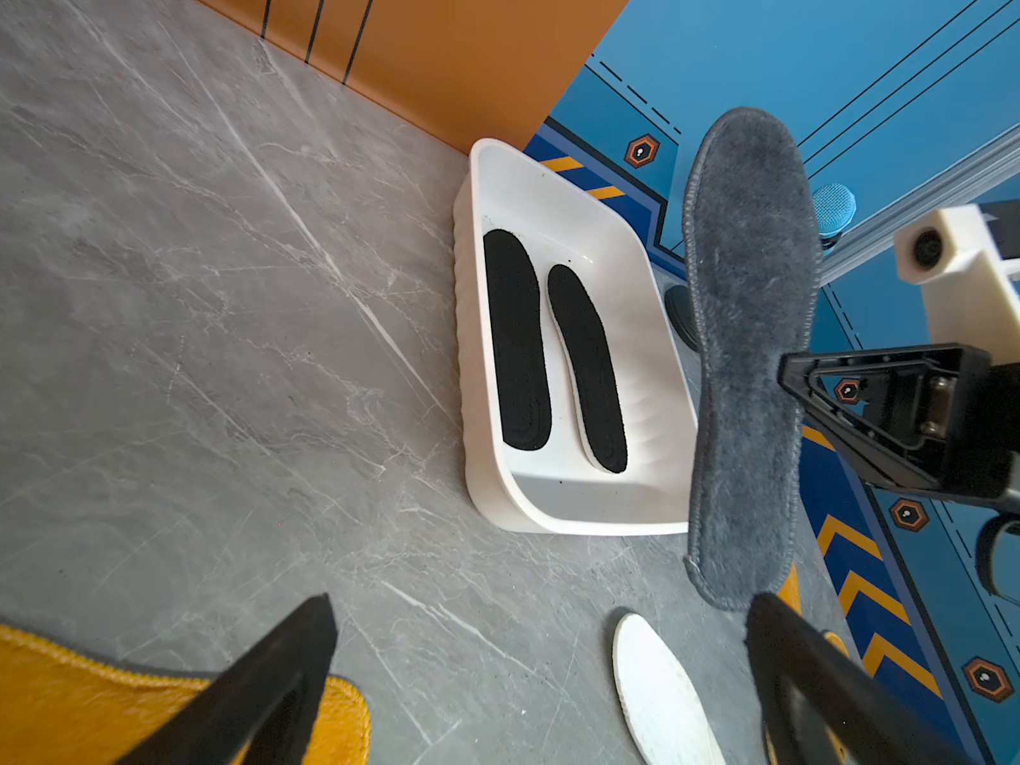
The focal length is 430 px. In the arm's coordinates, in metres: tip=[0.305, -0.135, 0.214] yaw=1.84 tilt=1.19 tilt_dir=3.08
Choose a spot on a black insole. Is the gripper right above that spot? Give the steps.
Black insole: pixel (513, 285)
Where the gripper would land: (307, 663)
Offset right in the image ≈ 0.099 m
Offset up in the image ≈ 0.303 m
Image right, in the arm's axes = (cos(yaw), sin(yaw)) = (cos(1.84), sin(1.84)) = (-0.266, 0.964)
Image up, in the arm's axes = (-sin(yaw), cos(yaw)) = (-0.964, -0.266)
Move = offset right · image right + offset up · image up = 0.099 · (-0.266, 0.964) + 0.303 · (-0.964, -0.266) = (-0.318, 0.015) m
Goal = tip + move = (0.305, -0.135) + (-0.318, 0.015) = (-0.013, -0.120) m
Distance to move = √((-0.318)² + 0.015²) = 0.318 m
Lined up (within 0.02 m)? 0.318 ≥ 0.02, so no
